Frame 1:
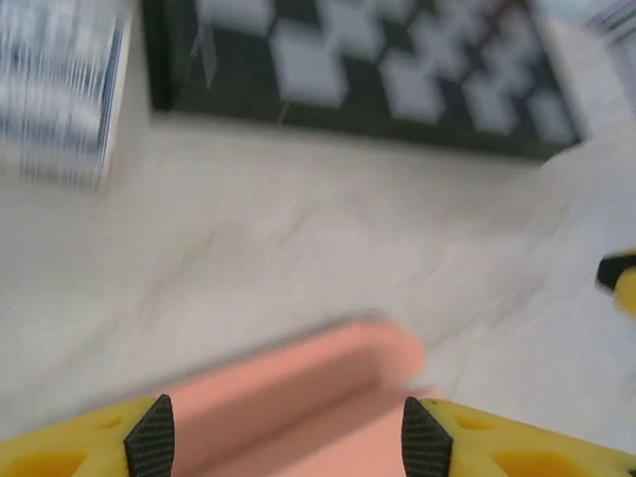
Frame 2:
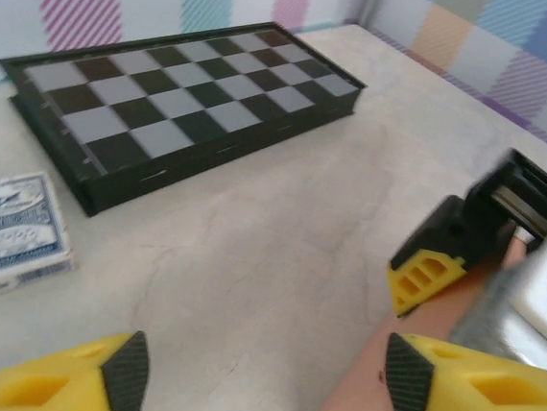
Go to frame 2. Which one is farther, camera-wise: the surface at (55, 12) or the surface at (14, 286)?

the surface at (55, 12)

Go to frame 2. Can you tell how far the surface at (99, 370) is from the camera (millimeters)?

68 mm

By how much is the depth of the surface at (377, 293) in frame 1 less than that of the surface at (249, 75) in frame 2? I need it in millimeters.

138 mm

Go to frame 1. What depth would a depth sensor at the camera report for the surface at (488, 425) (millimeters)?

77 mm

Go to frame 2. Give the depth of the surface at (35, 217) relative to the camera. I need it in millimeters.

266 mm

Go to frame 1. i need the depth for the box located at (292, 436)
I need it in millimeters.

220 mm

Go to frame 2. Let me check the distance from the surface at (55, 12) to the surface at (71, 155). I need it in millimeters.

218 mm

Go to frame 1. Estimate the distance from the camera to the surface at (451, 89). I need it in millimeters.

335 mm

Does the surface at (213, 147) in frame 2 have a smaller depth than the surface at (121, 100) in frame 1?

no

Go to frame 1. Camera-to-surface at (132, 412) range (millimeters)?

78 mm

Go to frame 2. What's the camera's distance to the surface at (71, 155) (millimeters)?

286 mm

